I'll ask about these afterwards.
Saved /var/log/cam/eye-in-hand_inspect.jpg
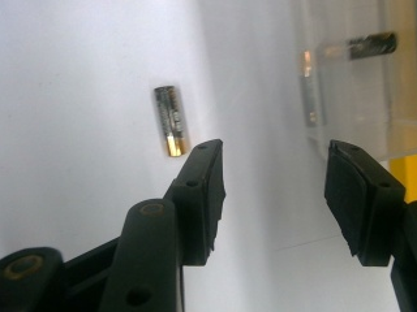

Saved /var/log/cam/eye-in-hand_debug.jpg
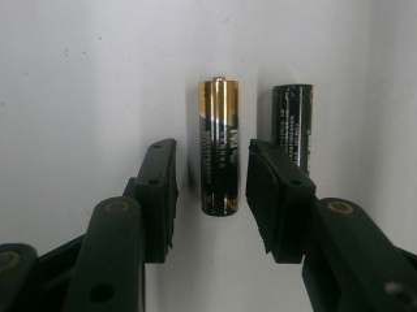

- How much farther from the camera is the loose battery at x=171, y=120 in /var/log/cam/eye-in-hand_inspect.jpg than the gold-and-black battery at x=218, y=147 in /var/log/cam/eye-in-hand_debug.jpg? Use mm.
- 107 millimetres
